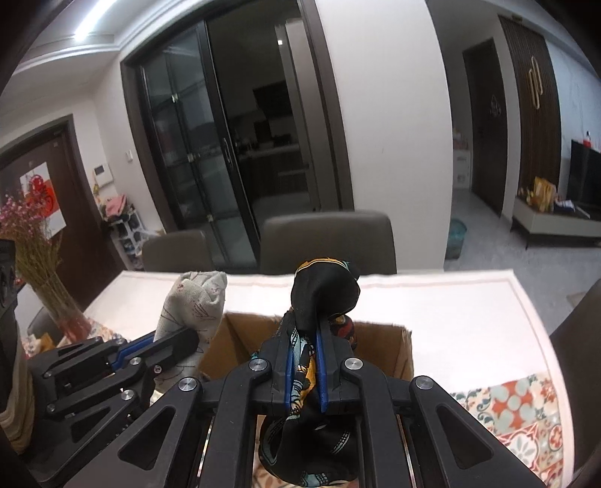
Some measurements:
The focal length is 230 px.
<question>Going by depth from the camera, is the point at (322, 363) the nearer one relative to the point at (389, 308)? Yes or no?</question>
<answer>Yes.</answer>
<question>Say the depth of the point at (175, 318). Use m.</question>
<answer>0.12</answer>
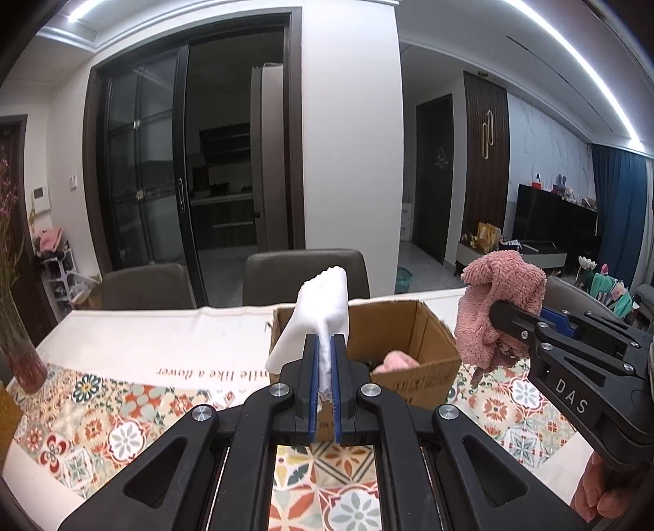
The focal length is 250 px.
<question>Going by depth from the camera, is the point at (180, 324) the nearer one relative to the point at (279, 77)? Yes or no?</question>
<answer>Yes.</answer>
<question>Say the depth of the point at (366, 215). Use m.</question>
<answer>1.45</answer>
